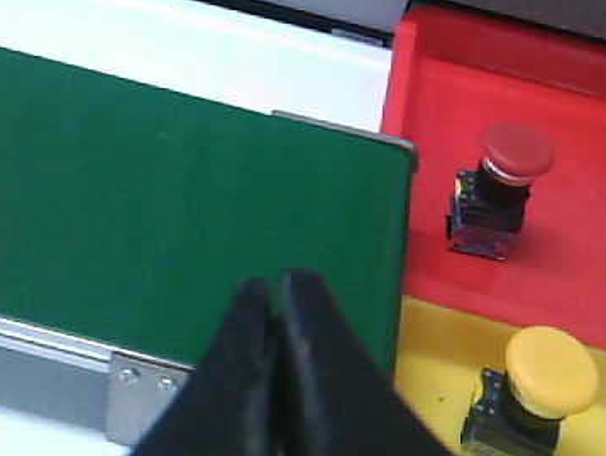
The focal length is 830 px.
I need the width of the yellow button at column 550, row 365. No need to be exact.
0.04 m
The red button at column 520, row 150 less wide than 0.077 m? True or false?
true
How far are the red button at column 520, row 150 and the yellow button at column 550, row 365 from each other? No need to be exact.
0.12 m
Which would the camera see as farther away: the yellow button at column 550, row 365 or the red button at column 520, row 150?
the red button
